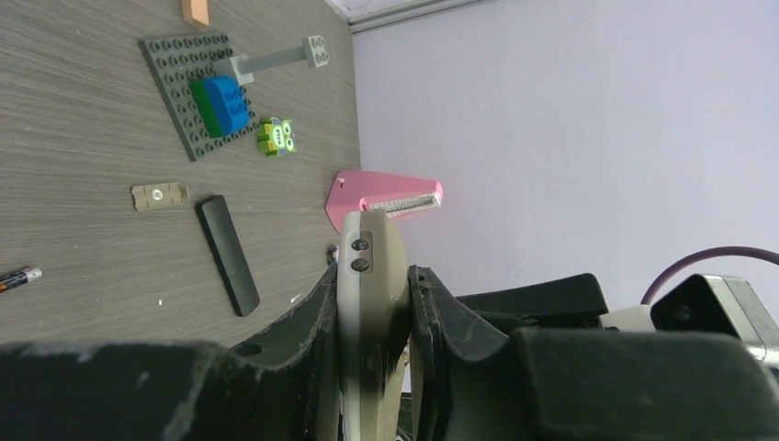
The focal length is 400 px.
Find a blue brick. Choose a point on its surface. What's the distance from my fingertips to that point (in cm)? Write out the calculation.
Where the fingertips would meet: at (381, 270), depth: about 14.9 cm
Blue brick: at (222, 89), depth: about 43.2 cm
Ahead = object depth - fingertip depth = 43.2 - 14.9 = 28.3 cm
Right of the fingertips: about -18.0 cm
Down from the fingertips: about -16.3 cm
Straight-line distance = sqrt(ahead^2 + right^2 + down^2) = sqrt(28.3^2 + (-18.0)^2 + (-16.3)^2) = 37.3 cm
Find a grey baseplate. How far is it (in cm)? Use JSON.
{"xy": [179, 55], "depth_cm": 42.6}
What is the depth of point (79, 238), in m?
0.328
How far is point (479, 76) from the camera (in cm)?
83.7
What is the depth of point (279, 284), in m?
0.577
